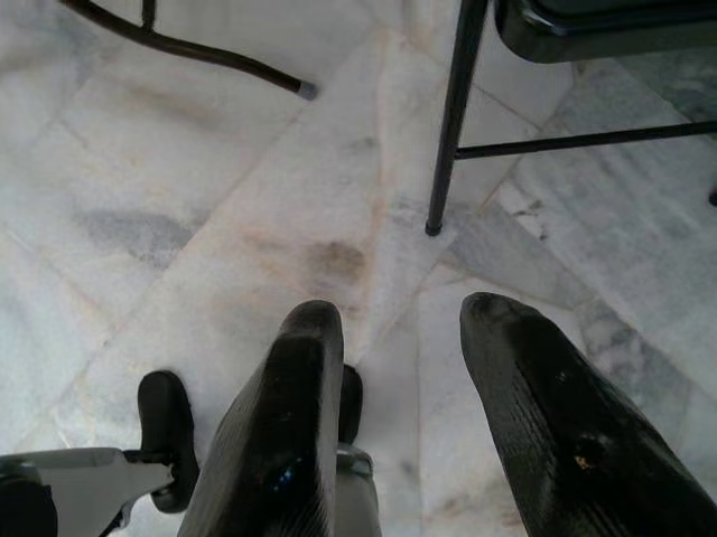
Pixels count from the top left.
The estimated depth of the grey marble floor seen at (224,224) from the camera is 699 millimeters.
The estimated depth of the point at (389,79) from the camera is 718 millimeters.
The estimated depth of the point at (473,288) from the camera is 668 millimeters.
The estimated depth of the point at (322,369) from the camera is 71 millimeters.
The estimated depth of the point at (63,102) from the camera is 751 millimeters.
